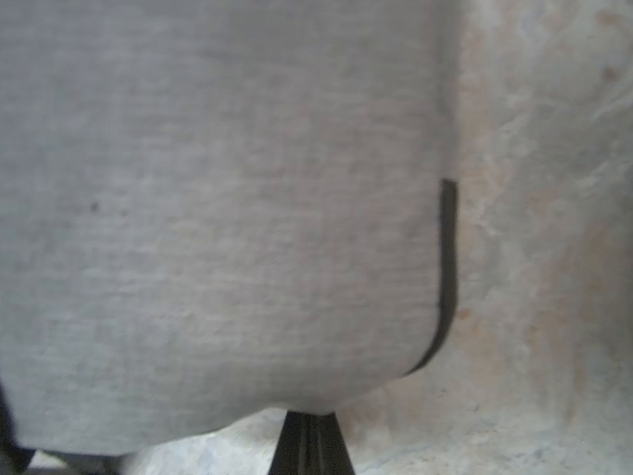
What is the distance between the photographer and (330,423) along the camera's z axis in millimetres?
72

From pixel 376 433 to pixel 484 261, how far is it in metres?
0.077

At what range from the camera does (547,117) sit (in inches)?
3.99

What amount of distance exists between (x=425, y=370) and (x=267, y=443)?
69 millimetres

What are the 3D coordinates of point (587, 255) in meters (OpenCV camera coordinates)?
(0.103, 0.007, 0.102)

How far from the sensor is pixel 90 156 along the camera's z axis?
0.062 meters

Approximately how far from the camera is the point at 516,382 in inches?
4.11

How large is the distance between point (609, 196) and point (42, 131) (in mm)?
178

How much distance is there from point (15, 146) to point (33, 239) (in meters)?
0.020

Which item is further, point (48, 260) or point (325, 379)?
point (325, 379)

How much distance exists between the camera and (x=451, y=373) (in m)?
0.105

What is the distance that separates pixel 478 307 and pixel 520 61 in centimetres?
8.7

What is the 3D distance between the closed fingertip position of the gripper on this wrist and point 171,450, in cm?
6.2

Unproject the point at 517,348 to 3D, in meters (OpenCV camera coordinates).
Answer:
(0.078, 0.041, 0.104)

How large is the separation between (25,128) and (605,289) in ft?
0.613

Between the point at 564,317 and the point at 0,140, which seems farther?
the point at 564,317

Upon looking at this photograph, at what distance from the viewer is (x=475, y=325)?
0.104m

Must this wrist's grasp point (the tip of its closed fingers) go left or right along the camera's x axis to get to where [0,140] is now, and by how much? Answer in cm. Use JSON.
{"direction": "left", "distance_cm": 7.2}

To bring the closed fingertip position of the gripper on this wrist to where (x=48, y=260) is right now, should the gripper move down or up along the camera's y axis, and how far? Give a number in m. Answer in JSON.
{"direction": "up", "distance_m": 0.047}

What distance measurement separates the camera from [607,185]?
10.1cm

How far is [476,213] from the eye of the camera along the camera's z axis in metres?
0.103

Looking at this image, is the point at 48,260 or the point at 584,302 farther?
the point at 584,302

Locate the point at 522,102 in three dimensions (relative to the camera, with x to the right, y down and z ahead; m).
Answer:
(0.077, -0.047, 0.101)

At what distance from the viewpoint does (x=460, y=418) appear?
0.105 meters

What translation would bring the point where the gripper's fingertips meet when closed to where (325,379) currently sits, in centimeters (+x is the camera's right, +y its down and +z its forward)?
(0.4, -0.4, 0.3)
